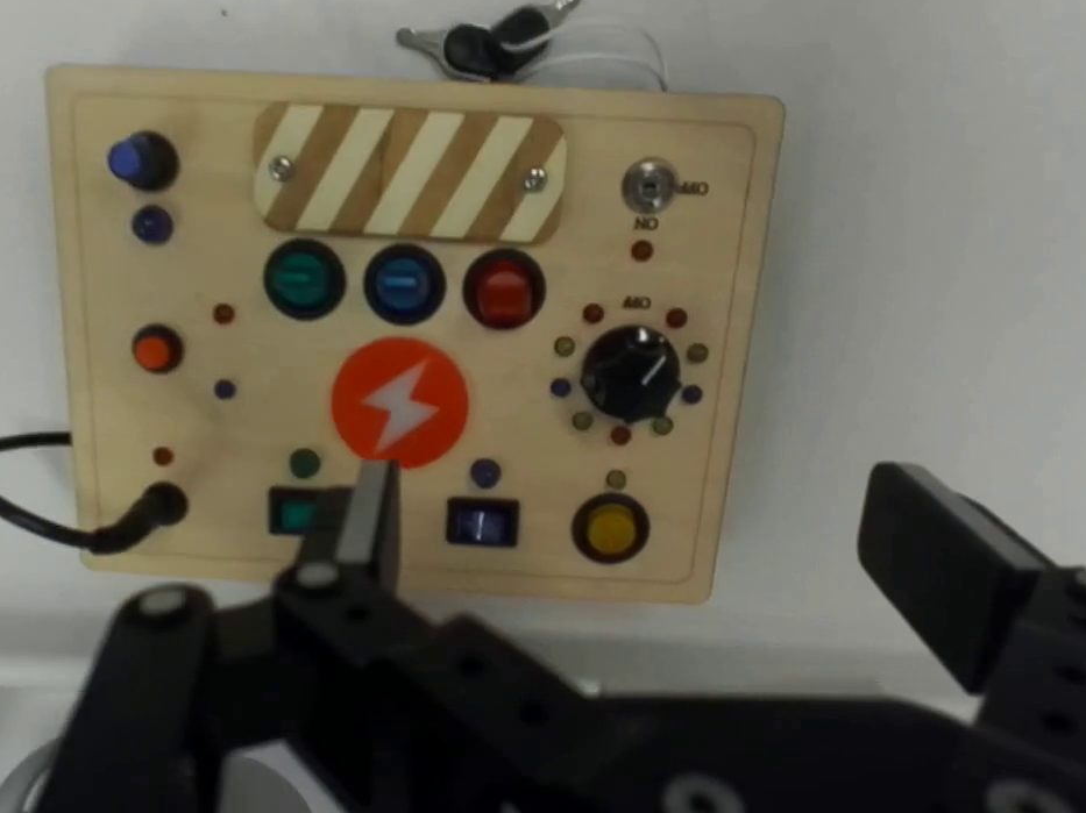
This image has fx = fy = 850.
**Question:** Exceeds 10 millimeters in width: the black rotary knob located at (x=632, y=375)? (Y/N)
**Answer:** Y.

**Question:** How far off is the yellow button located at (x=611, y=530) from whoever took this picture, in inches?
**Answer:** About 9.7 inches from the camera.

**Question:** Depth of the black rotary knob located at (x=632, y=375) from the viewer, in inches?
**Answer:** Estimated at 8.8 inches.

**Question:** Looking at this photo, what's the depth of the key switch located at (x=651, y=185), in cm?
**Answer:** That's 22.3 centimeters.

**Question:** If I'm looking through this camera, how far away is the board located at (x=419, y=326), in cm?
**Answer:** Maybe 23.8 centimeters.

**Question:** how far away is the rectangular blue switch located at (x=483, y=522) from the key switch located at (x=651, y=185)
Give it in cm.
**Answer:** Around 10.5 centimeters, point to point.

